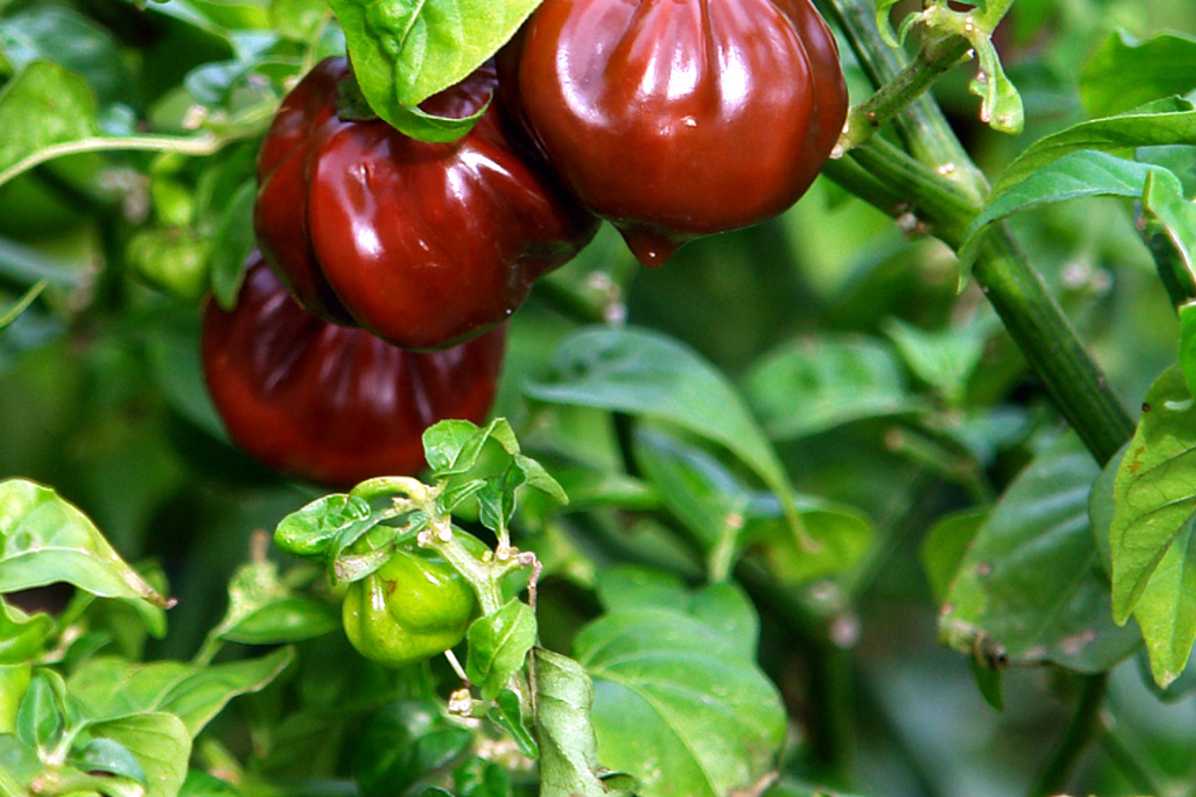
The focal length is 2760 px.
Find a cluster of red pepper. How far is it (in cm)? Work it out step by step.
Location: (505, 199)
Edges: (212, 395), (803, 0)
Apparent size = √((803 - 212)² + (395 - 0)²) = 711 px
True size ≈ 8.4 cm
Distance = focal length · true size / apparent size = 2760 · 8.4 / 711 = 32.6 cm
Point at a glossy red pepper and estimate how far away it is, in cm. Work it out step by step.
Location: (677, 93)
Edges: (505, 51), (840, 131)
Apparent size = √((840 - 505)² + (131 - 51)²) = 344 px
True size ≈ 3.9 cm
Distance = focal length · true size / apparent size = 2760 · 3.9 / 344 = 31.3 cm
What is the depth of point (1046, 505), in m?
0.380
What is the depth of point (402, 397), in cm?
38.5
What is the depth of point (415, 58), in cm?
30.3
